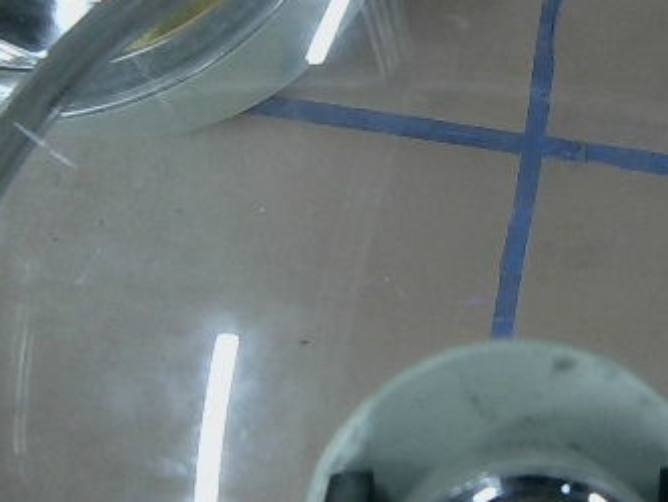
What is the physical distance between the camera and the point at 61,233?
37.3cm

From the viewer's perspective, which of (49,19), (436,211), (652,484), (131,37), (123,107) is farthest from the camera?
(436,211)

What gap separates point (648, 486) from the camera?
0.145 m

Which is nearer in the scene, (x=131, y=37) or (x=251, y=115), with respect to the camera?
(x=131, y=37)

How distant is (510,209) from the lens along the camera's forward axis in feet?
1.422

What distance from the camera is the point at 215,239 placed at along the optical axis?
412 millimetres

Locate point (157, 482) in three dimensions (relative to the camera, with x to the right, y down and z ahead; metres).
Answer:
(-0.076, 0.100, 0.426)

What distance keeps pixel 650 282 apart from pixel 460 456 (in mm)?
317

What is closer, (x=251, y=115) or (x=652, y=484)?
(x=652, y=484)

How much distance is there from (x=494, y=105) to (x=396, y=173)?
0.055 metres

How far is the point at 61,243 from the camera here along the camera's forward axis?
376mm

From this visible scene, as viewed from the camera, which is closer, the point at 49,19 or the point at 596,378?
the point at 596,378

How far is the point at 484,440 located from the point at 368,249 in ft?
0.936

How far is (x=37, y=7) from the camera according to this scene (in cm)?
40.4

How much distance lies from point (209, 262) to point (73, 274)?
0.056 metres

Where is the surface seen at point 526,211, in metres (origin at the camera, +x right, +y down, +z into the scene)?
(0.091, -0.018, 0.433)

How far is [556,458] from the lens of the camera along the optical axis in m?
0.136

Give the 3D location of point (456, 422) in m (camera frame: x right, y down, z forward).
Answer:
(0.019, 0.027, 0.148)

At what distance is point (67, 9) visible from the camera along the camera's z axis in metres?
0.404

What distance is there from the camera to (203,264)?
0.412m

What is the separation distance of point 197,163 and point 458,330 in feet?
0.472

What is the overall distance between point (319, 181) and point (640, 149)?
0.486 ft

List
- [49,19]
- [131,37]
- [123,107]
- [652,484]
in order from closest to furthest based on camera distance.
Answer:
[652,484] → [131,37] → [123,107] → [49,19]
